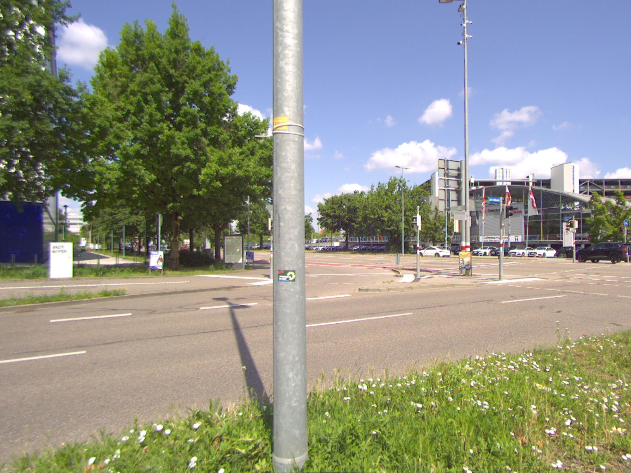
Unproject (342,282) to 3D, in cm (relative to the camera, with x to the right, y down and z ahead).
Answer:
(106, 172, 1506)

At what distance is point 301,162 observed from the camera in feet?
7.04

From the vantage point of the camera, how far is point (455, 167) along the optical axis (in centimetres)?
2203

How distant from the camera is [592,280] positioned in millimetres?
14693

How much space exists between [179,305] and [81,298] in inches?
144

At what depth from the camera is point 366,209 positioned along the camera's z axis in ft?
205

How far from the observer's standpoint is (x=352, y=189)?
7476cm

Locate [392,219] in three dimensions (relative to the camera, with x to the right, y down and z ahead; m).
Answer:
(12.27, -2.57, 60.83)

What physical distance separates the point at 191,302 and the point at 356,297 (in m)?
4.34

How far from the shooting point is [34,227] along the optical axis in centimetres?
3259

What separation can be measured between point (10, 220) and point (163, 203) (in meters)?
15.2

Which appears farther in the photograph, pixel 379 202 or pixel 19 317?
pixel 379 202

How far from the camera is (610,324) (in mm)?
6628

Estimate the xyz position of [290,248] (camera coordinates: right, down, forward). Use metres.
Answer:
(-0.14, 0.07, 2.15)

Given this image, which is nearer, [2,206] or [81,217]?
[81,217]

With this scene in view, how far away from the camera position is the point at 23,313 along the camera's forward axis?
8.75 meters

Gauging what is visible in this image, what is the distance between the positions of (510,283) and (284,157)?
13783 mm

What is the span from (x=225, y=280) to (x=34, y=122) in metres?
11.3

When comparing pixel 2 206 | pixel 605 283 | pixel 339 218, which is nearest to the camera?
pixel 605 283

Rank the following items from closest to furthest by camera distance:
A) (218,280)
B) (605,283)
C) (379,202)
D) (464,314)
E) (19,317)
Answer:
(464,314)
(19,317)
(605,283)
(218,280)
(379,202)

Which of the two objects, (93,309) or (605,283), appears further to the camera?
(605,283)

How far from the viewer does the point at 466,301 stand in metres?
9.54

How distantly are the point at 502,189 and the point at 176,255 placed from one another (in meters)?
39.4
